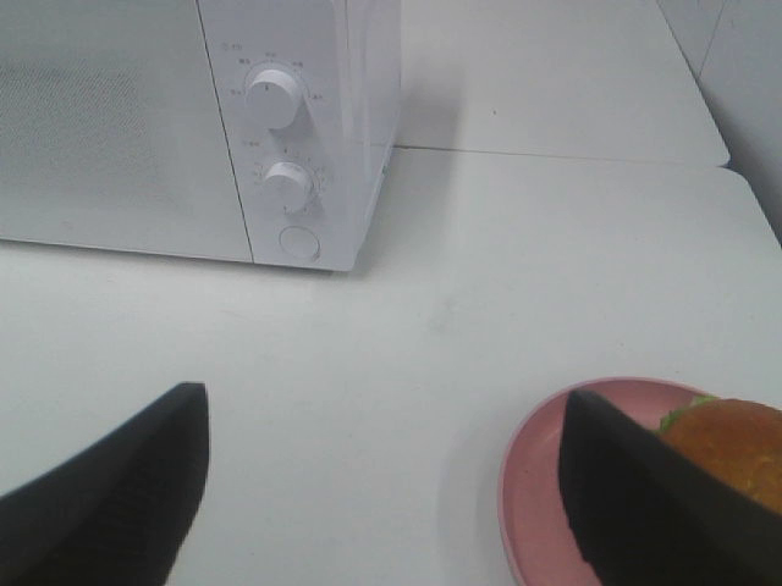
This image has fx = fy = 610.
(1) If the camera were level and pointing due north, would the round pink plate @ (544, 558) be toward the east or west?
A) east
B) west
Solution: A)
(2) After mirroring the image left-to-right, on which side of the gripper, left or right, would the round button @ (273, 97) sit?
A) right
B) left
Solution: A)
